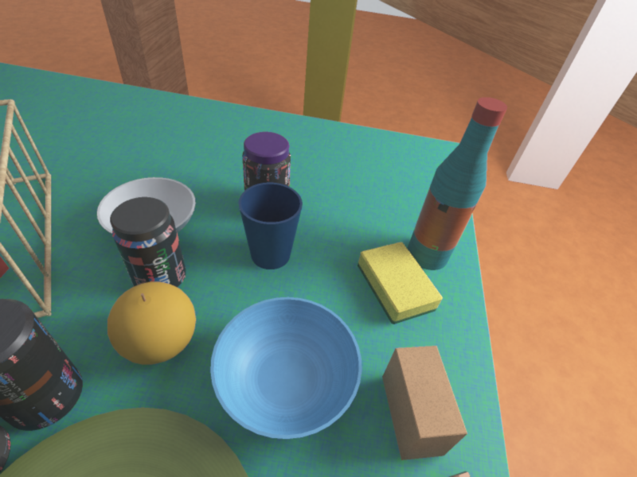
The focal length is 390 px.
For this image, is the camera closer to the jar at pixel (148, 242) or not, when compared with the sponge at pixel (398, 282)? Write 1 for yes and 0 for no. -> 1
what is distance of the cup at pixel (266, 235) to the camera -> Around 0.460 metres.
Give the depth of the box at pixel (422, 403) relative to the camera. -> Around 0.345 metres.
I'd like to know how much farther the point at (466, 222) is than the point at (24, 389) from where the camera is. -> Around 0.172 metres.
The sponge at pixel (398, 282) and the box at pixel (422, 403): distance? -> Around 0.167 metres.
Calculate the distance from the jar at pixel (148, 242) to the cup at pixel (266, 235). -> Around 0.128 metres.
